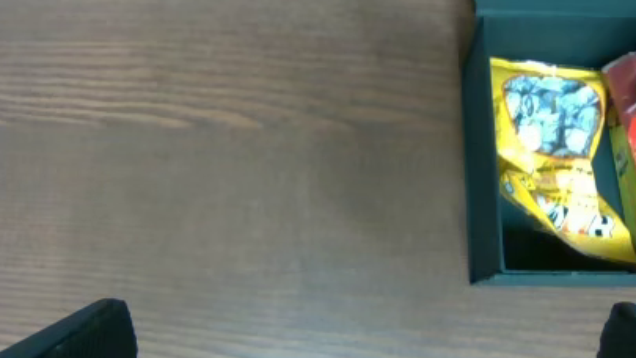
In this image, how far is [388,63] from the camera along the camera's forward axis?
42.8cm

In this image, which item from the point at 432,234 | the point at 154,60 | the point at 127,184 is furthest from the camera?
the point at 154,60

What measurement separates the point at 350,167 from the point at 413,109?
72mm

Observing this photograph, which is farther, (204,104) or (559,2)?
(204,104)

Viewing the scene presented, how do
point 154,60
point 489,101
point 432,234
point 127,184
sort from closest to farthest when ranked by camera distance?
point 489,101 < point 432,234 < point 127,184 < point 154,60

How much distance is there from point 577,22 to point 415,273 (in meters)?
0.217

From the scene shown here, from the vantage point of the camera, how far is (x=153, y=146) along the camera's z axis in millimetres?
430

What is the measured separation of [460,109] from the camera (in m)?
0.410

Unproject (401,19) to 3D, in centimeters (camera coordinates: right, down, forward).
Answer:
(7.4, -14.1, 43.8)

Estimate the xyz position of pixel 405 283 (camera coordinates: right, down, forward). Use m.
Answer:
(0.066, 0.077, 0.380)

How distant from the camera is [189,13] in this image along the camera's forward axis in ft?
1.513

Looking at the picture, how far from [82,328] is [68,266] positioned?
0.363 meters

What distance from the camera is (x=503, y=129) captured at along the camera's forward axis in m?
0.365

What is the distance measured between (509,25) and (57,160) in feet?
1.222

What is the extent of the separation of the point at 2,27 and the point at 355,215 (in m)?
0.364

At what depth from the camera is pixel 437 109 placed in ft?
1.353

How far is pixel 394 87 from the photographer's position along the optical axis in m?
0.421

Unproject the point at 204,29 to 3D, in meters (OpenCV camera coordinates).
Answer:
(-0.099, -0.133, 0.455)

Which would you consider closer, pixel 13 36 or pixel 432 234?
pixel 432 234

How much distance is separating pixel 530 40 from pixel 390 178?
149mm

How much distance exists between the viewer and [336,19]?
44.4cm

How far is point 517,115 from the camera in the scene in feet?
1.194

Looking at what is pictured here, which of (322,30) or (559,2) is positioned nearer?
(559,2)
